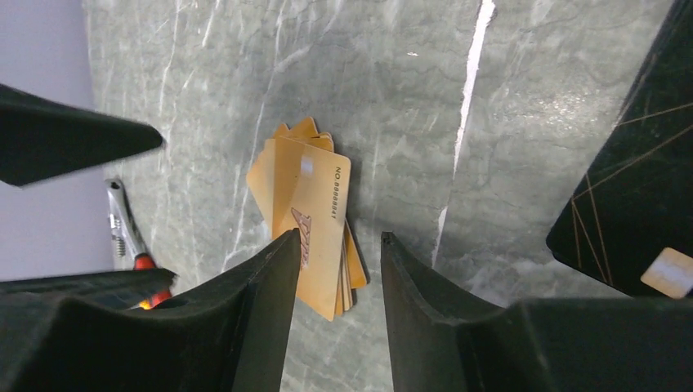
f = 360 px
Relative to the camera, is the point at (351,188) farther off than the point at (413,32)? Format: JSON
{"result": true}

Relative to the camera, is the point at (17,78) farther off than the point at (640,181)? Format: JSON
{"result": true}

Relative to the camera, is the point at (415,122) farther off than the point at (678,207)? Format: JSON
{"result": true}

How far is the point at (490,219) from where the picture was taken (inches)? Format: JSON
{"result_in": 4.8}

